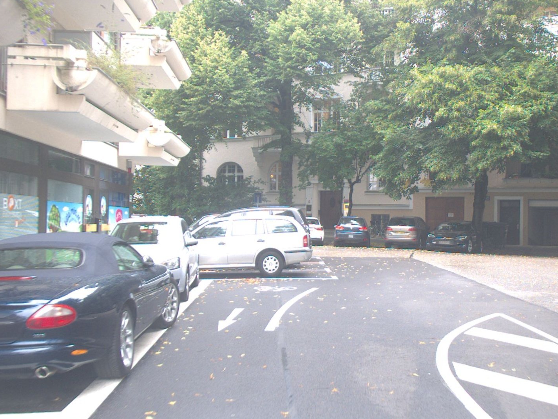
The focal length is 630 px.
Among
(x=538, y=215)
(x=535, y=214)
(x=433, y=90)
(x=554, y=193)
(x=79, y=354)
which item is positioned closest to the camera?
(x=79, y=354)

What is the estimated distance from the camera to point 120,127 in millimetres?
14644

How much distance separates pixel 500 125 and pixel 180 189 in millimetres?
20358

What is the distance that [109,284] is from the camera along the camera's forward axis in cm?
565

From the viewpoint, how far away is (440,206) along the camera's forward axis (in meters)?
39.2

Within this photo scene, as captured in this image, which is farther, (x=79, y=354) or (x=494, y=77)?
(x=494, y=77)

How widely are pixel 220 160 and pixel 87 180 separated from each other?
29760 millimetres

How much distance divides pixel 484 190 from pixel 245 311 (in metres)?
24.8

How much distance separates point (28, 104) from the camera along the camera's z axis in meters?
11.9

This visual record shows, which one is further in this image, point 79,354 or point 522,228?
point 522,228

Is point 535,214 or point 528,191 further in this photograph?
point 535,214

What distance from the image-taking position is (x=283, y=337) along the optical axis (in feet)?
25.3

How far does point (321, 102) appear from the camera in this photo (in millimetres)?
42892

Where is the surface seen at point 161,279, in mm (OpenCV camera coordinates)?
(-1336, 761, 7272)

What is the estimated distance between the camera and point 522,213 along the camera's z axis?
3654cm

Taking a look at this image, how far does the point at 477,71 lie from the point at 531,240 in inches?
575

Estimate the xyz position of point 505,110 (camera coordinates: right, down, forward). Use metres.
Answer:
(9.01, -3.77, 24.85)

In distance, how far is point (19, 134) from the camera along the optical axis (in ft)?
41.5

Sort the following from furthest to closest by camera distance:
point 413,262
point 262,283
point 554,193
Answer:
point 554,193
point 413,262
point 262,283

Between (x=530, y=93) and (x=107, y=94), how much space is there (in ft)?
64.3

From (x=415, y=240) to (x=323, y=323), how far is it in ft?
72.0

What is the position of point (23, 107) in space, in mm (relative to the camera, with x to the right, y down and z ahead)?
(-4731, -1803, 11944)

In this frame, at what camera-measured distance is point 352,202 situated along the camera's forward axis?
35107 millimetres
